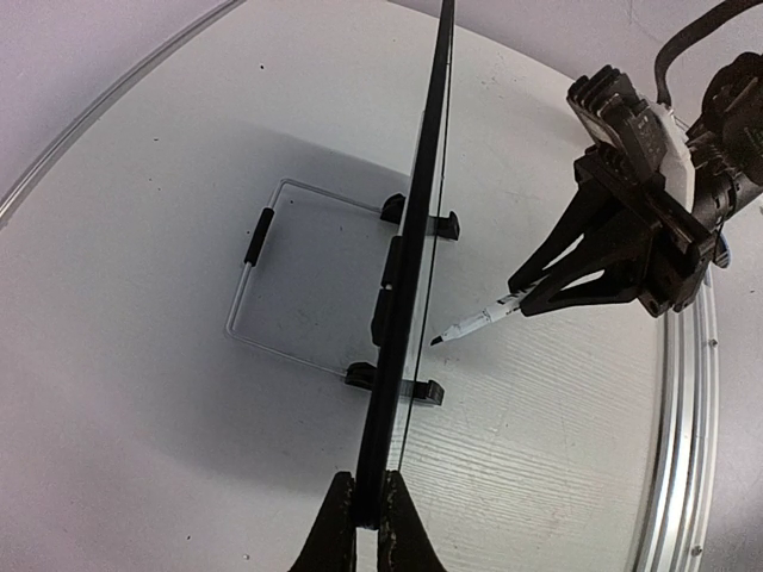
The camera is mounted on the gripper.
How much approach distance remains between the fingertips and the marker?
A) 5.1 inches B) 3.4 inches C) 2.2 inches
A

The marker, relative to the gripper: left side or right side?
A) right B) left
A

